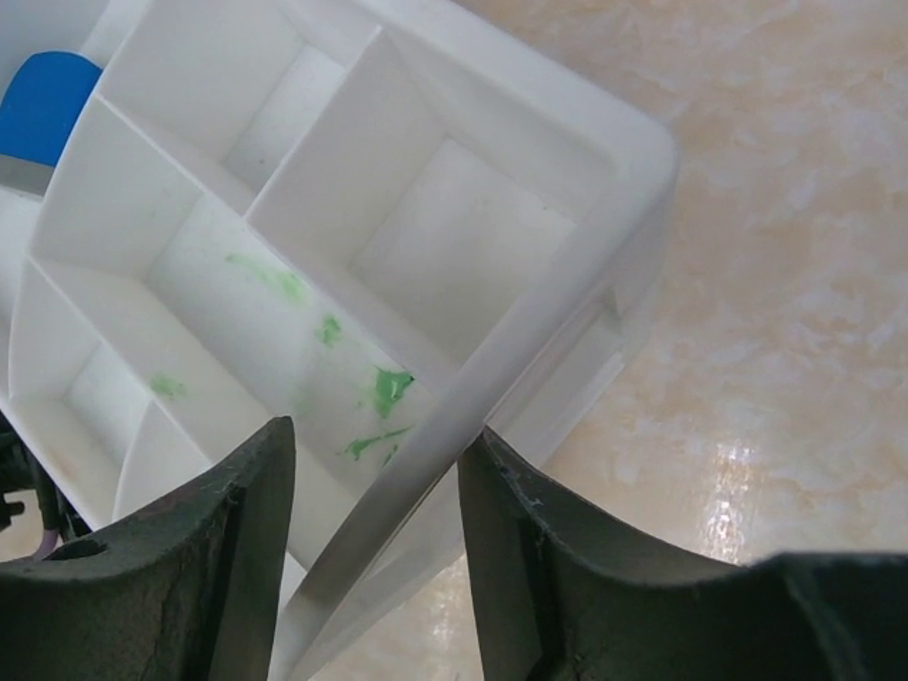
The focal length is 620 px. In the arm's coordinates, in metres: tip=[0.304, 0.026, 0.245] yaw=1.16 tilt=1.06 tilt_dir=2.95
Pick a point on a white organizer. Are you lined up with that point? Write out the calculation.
White organizer: pixel (348, 213)
Going straight down, the gripper lands at: (517, 434)
Error right in the picture: about -0.016 m
Error up in the picture: about 0.063 m
Picture right, in the arm's axes = (cos(yaw), sin(yaw)) = (cos(1.16), sin(1.16)) = (0.399, 0.917)
Picture up, in the arm's axes = (-sin(yaw), cos(yaw)) = (-0.917, 0.399)
Move = error right * picture right + error up * picture up = -0.016 * (0.399, 0.917) + 0.063 * (-0.917, 0.399) = (-0.064, 0.010) m
Target = tip + move = (0.304, 0.026) + (-0.064, 0.010) = (0.240, 0.036) m
Distance to move = sqrt((-0.064)^2 + 0.010^2) = 0.065 m
Lined up (within 0.02 m)? 0.065 >= 0.02, so no
